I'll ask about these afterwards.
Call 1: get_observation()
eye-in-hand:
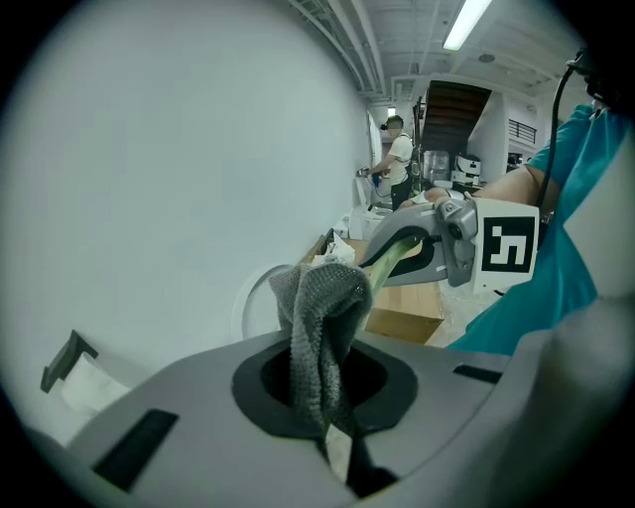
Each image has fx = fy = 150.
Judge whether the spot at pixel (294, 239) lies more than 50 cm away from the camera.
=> yes
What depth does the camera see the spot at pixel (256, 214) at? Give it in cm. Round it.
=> 61
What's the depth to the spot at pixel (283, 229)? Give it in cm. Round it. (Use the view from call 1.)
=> 78
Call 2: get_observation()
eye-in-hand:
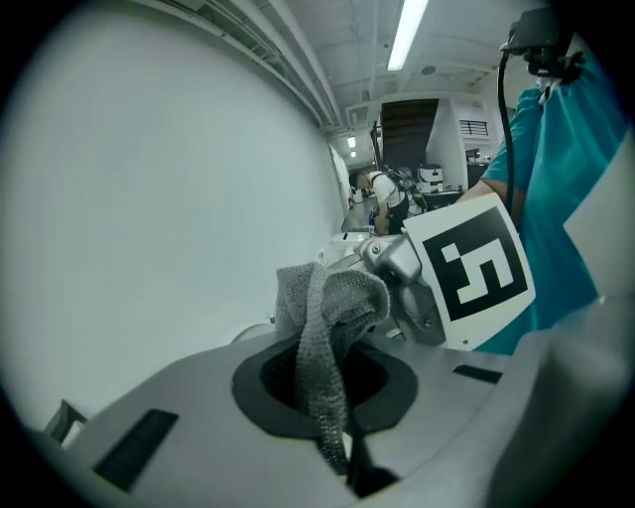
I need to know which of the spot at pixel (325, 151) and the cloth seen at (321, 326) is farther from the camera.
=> spot at pixel (325, 151)
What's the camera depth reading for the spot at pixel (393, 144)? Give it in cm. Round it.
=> 277
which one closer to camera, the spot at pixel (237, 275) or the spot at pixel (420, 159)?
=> spot at pixel (237, 275)
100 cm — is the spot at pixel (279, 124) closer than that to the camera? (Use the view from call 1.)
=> yes
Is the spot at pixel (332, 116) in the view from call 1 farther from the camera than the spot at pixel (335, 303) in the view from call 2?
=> yes
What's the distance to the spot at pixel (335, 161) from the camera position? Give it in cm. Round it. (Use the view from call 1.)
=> 130
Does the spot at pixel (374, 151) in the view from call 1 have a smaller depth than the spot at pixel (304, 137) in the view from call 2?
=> no
